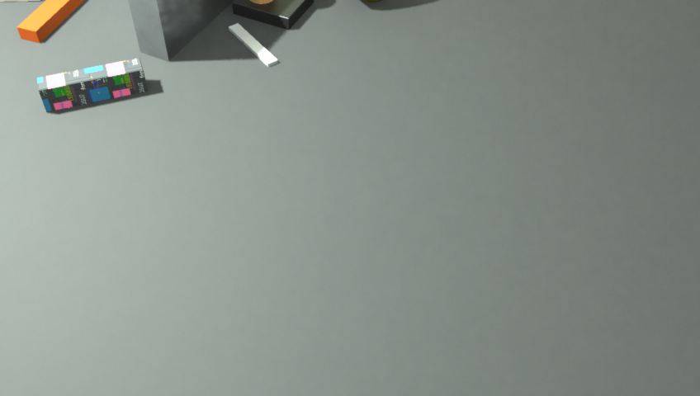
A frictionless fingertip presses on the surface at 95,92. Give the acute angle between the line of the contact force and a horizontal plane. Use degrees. 0°.
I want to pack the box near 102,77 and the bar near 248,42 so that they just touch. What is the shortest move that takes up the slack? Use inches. 4.0 inches.
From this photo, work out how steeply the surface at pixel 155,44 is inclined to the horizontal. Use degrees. 90°.
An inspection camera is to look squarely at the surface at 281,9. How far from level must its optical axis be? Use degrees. 90°.
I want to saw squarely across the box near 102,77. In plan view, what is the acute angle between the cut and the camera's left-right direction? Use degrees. 70°.
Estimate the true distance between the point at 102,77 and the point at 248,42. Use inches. 5.8 inches.
